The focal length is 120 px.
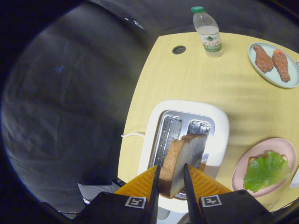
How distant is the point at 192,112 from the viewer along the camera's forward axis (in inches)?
5.94

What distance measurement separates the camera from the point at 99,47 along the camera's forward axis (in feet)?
1.43

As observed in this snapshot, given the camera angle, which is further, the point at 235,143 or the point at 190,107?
the point at 235,143

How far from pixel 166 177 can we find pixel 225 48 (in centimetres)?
46.0

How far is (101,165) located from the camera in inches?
26.82

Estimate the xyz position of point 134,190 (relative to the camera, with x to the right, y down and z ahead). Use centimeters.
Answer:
(-1.8, 7.7, 8.0)

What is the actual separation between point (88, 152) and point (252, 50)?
0.94m

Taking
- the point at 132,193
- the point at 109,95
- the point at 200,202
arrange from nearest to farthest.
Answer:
1. the point at 200,202
2. the point at 132,193
3. the point at 109,95

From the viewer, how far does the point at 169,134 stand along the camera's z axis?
0.18 metres

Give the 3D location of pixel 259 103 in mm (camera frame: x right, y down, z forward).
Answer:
(286, -37, 206)

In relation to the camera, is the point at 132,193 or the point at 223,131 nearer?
the point at 132,193

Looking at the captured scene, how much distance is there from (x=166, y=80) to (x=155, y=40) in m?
0.41

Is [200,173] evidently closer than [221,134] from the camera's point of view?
Yes

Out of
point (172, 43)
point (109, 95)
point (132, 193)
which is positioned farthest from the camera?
point (109, 95)

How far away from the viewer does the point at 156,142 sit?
183 mm

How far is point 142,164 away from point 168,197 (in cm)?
9.6

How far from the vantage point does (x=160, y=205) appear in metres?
0.15

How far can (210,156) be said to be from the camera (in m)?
0.12

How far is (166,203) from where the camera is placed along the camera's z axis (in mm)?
140

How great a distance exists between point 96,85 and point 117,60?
0.18 m

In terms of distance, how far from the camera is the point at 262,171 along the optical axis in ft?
0.47

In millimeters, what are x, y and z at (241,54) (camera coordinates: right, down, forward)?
(289, -242, 252)

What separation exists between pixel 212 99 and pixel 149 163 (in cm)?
25.2
